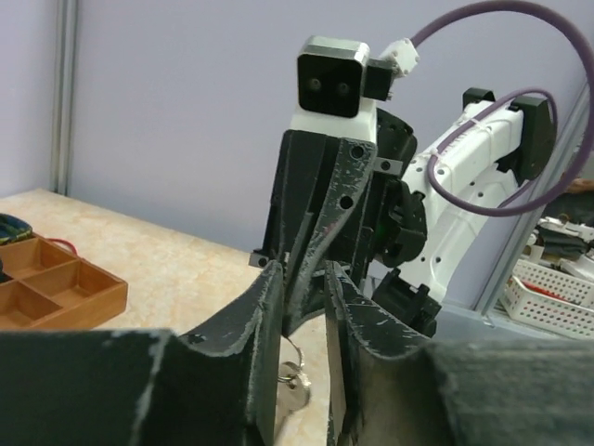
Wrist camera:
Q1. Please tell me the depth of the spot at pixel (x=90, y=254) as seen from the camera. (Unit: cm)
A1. About 62.1cm from the camera.

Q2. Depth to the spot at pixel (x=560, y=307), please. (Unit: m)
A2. Approximately 0.789m.

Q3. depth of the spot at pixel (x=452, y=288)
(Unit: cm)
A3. It's 81.1cm away.

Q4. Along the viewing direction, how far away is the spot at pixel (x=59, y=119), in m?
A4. It's roughly 0.796m from the lens.

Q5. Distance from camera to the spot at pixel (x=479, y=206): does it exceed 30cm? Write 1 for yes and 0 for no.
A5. 1

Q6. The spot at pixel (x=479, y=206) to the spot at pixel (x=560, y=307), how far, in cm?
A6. I'd say 52.9cm.

